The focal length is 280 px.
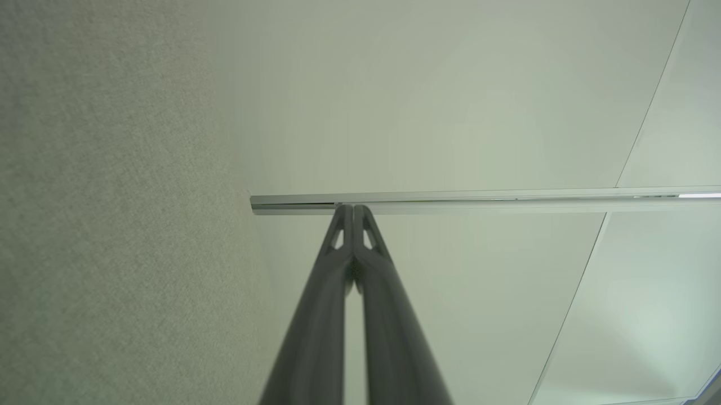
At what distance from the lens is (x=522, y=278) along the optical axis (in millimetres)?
856

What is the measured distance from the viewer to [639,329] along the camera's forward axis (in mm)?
929

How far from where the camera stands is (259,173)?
0.714 metres

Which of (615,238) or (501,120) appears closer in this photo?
(501,120)

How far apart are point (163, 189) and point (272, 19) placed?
1.664 ft

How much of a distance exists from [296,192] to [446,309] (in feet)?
2.055

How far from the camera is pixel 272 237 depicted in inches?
31.64

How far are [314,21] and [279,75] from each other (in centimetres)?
13.5

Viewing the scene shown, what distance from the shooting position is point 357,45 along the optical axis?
0.594 m

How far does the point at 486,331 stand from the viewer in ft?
3.126

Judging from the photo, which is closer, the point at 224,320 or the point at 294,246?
the point at 224,320

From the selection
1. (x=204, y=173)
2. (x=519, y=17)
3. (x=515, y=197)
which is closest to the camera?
(x=204, y=173)

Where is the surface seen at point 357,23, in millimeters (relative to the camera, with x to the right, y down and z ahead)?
(-7, -359, 578)

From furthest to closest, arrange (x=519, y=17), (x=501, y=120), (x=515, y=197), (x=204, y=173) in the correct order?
(x=515, y=197) > (x=501, y=120) > (x=519, y=17) > (x=204, y=173)

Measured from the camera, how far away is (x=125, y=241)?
17.9cm

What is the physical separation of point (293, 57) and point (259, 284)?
476 millimetres

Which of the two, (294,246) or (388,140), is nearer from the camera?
(388,140)

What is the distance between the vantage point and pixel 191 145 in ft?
0.849

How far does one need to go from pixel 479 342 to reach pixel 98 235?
3.682 feet

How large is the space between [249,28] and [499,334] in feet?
3.865

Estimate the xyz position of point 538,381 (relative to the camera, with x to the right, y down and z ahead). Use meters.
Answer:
(0.710, 0.751, 1.064)

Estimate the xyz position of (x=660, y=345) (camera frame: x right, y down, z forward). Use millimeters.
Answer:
(1129, 576, 965)

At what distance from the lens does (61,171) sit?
0.141 m
